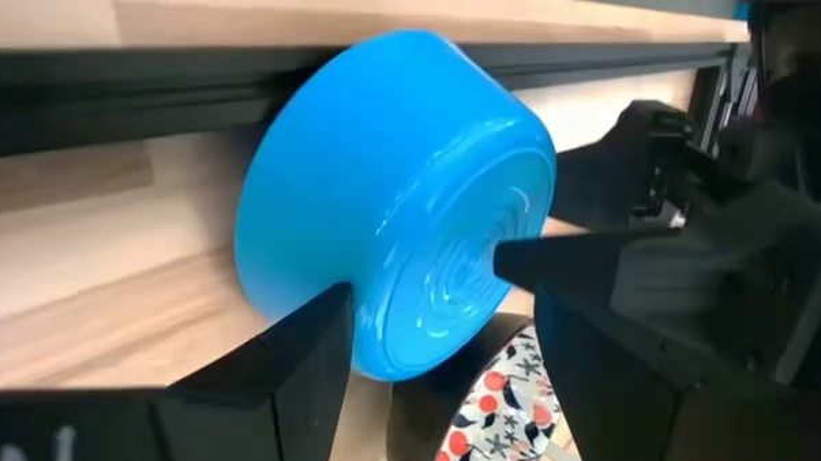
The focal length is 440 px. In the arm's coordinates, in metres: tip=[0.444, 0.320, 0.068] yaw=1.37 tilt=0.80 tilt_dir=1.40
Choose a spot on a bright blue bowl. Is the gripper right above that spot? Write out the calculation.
Bright blue bowl: pixel (400, 176)
Going straight down, the gripper lands at: (424, 294)
Offset right in the picture ≈ -0.010 m
Offset up in the picture ≈ 0.033 m
Picture right, in the arm's axes = (cos(yaw), sin(yaw)) = (cos(1.37), sin(1.37)) = (0.199, 0.980)
Picture up, in the arm's axes = (-sin(yaw), cos(yaw)) = (-0.980, 0.199)
Move = offset right * picture right + offset up * picture up = -0.010 * (0.199, 0.980) + 0.033 * (-0.980, 0.199) = (-0.034, -0.003) m
Goal = tip + move = (0.444, 0.320) + (-0.034, -0.003) = (0.410, 0.317) m
Length of the move = sqrt((-0.034)^2 + (-0.003)^2) = 0.034 m
Lined up (within 0.02 m)? 0.034 >= 0.02, so no
